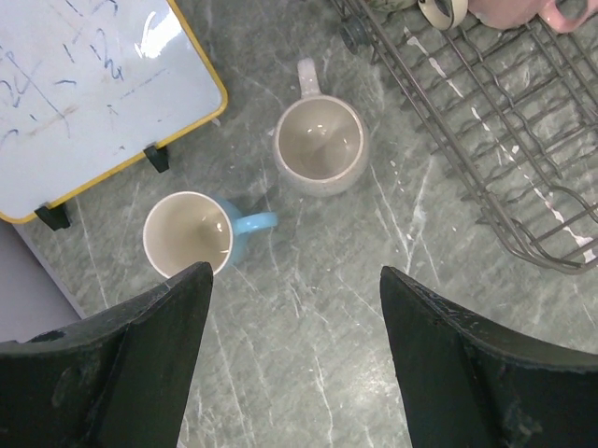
Query: If things can only be pushed rightward in the camera's view, which of the cream-white mug at <320, 135> or the light blue mug at <192, 228> should be pushed to widen the gap between them?
[A] the light blue mug
[B] the cream-white mug
Result: B
Query: Reading the camera's view from left to right, is the gripper reached before the pale pink mug at <501, 14>?
[A] yes
[B] no
Result: A
Query: If one person said the pale pink mug at <501, 14> is left of the cream-white mug at <320, 135> and another said the cream-white mug at <320, 135> is left of the pale pink mug at <501, 14>, which claim would be right, the first claim or the second claim?
[A] the second claim
[B] the first claim
Result: A
Query: Would the dish rack at <507, 105> be on the left or right hand side of a person looking over the camera's shoulder?
[A] right
[B] left
Result: A
